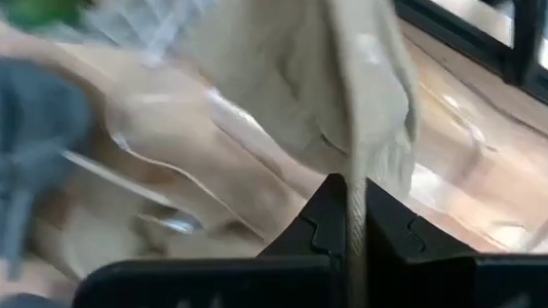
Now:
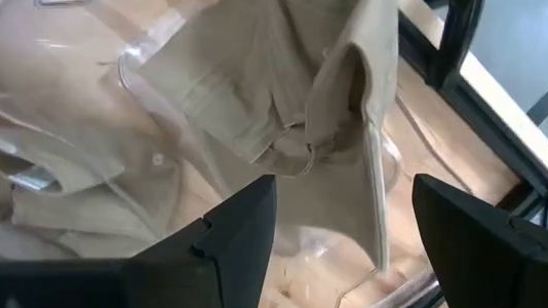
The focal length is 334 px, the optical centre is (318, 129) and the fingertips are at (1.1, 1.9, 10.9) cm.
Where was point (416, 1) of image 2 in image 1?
[476, 6]
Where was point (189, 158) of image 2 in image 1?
[297, 189]
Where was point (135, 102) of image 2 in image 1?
[241, 146]
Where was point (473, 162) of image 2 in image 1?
out of view
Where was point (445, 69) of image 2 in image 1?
[523, 64]
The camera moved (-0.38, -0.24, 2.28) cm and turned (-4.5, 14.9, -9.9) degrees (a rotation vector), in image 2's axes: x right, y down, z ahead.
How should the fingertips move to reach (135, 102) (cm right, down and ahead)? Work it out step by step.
Match in image 1: (241, 146)
Lens distortion: small
Corrected for the turn = (241, 146) rotated by (4.5, -14.9, 9.9) degrees = (142, 97)
Parallax in x = 142 - 135 = 7 px, too small to triangulate
Estimated depth: about 24.9 cm
Right of the camera = (x - centre x) * depth / focal length = (135 - 318) * 24.9 / 334 = -13.6 cm
Down from the camera = (y - centre y) * depth / focal length = (102 - 129) * 24.9 / 334 = -2.0 cm
From the fingertips = (right, down, depth) - fingertips = (-13.6, -2.0, 24.9) - (1.1, 1.9, 10.9) = (-14.7, -3.9, 14.0) cm
Would the fingertips close on that exact spot? no
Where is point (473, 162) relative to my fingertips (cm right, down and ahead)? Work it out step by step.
Match in image 1: out of view, so can't triangulate
Estimated depth: about 29.5 cm
Right of the camera = (x - centre x) * depth / focal length = (473 - 318) * 29.5 / 334 = 13.7 cm
Down from the camera = (y - centre y) * depth / focal length = (162 - 129) * 29.5 / 334 = 2.9 cm
From the fingertips = (right, down, depth) - fingertips = (13.7, 2.9, 29.5) - (1.1, 1.9, 10.9) = (12.6, 1.0, 18.6) cm
Would the fingertips close on that exact spot? no
